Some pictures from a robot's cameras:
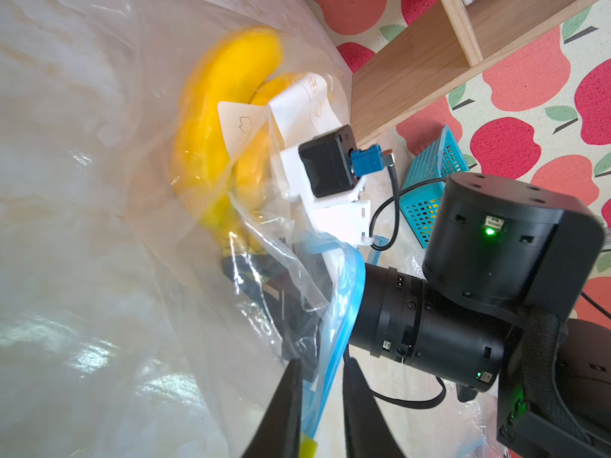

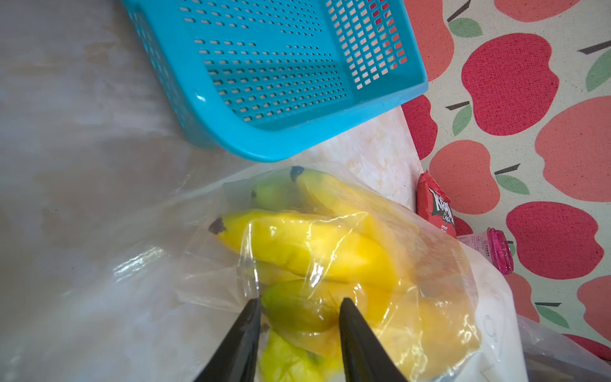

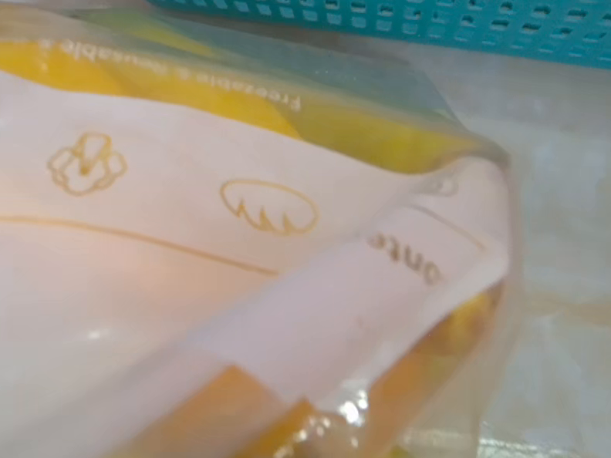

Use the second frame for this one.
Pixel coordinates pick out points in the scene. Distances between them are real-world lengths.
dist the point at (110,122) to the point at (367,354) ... 18.8 centimetres.
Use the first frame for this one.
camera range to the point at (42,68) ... 18.5 centimetres.
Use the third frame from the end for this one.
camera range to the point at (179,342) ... 19.6 centimetres.
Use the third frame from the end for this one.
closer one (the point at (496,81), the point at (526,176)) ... The point at (496,81).
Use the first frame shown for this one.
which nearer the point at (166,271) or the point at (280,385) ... The point at (280,385).
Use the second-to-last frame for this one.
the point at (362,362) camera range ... 6.5 centimetres.
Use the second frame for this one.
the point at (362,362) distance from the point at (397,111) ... 52.9 centimetres.
